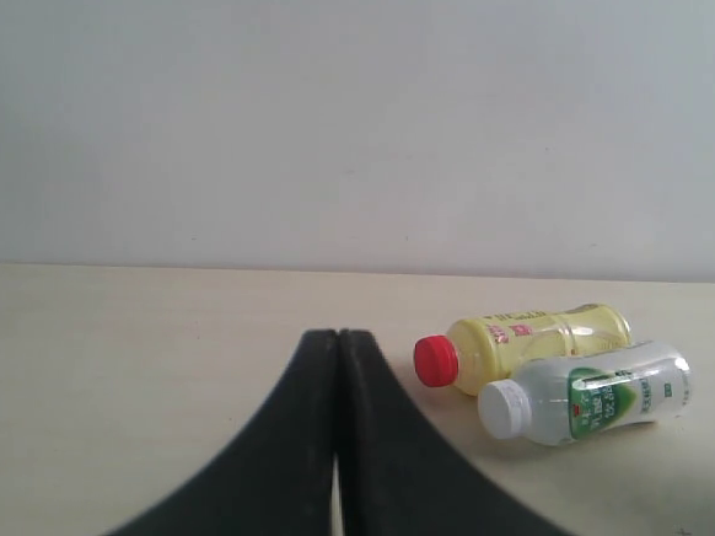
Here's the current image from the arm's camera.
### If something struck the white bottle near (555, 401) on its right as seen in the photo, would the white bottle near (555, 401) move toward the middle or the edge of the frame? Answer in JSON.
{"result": "the middle"}

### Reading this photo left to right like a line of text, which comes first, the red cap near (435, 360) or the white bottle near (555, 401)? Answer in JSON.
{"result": "the red cap"}

